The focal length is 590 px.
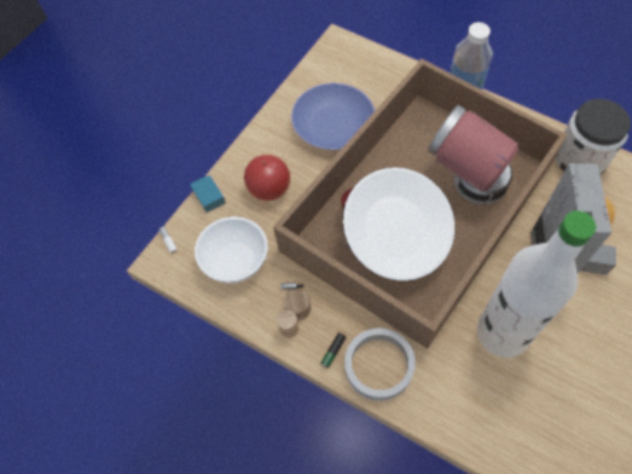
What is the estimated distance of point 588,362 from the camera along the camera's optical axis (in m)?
0.771

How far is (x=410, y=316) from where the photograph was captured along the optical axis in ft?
2.429

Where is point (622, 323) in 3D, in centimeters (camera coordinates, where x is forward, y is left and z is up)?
(79.5, -43.2, -12.2)

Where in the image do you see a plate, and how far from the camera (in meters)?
(399, 224), 0.830 meters

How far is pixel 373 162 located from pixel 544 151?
26.9 centimetres

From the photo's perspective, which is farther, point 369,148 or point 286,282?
point 369,148

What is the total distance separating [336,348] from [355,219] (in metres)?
0.177

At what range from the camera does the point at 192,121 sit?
2086 mm

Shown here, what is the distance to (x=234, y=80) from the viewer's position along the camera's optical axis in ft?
7.114

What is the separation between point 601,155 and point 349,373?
0.491 meters

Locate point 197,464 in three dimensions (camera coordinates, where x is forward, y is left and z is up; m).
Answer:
(1.541, 0.310, -0.596)

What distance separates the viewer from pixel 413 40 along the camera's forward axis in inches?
87.72

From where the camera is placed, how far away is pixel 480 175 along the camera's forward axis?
2.654ft

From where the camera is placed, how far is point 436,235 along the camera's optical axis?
2.714 ft

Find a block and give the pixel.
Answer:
(601, 261)

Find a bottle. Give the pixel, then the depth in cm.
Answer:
(473, 56), 89.2 cm

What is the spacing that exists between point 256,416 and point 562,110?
4.809ft

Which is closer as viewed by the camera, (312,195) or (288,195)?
(312,195)

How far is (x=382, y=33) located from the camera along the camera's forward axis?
88.64 inches
